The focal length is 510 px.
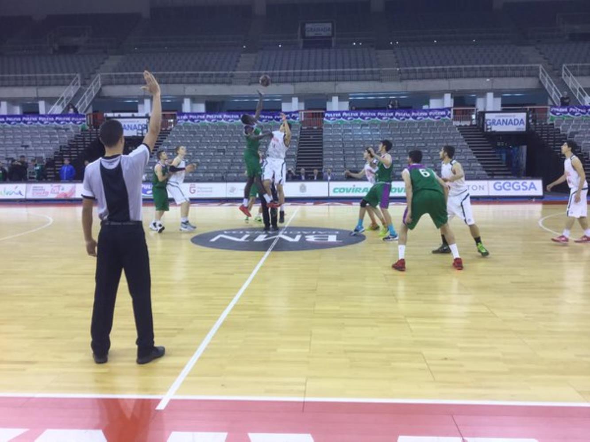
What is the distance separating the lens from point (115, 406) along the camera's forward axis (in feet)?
10.8

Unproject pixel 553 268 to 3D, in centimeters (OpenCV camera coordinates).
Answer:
(378, 70, 747)

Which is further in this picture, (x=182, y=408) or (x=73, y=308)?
(x=73, y=308)

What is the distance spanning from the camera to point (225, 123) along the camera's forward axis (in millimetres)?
26969

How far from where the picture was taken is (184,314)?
541cm

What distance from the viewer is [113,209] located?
3947mm

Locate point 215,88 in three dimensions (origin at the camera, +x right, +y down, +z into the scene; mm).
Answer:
(-5069, -8433, 32562)

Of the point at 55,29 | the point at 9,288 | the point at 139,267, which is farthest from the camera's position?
the point at 55,29

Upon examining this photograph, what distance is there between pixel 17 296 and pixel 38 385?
9.89ft

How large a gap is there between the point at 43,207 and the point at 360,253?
14.8 metres

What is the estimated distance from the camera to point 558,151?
23359 millimetres

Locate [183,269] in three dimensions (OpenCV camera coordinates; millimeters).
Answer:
(-1656, 729, 7629)

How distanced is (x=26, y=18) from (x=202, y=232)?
38.9 meters

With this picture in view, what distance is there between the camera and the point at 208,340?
4.57 metres

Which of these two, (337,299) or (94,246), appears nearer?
(94,246)

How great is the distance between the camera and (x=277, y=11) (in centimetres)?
4103

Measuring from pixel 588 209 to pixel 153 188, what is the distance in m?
13.5

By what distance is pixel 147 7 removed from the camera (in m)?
41.9

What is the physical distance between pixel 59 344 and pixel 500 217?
1263 cm

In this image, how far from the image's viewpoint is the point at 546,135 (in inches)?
974

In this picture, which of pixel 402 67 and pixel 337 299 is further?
pixel 402 67

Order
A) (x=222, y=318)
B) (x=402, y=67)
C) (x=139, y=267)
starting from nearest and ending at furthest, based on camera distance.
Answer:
(x=139, y=267)
(x=222, y=318)
(x=402, y=67)

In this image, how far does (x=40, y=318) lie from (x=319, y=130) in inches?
915
